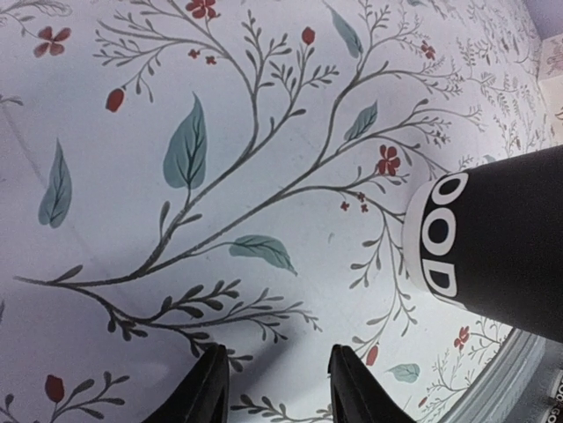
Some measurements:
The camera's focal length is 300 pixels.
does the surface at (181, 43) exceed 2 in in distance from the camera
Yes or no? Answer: yes
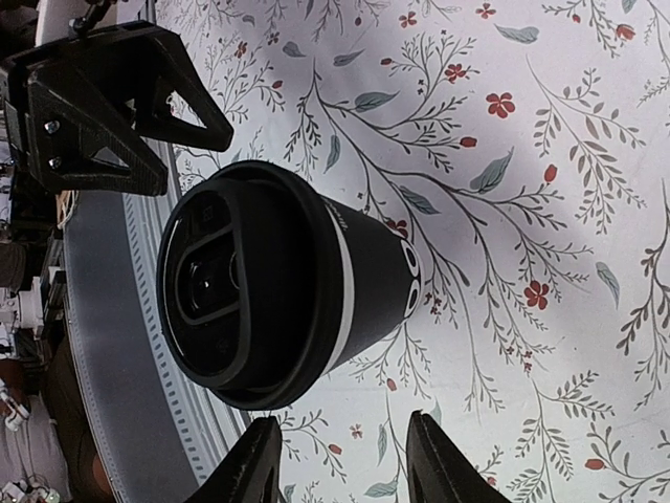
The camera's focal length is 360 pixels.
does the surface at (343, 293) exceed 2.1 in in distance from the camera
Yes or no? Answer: yes
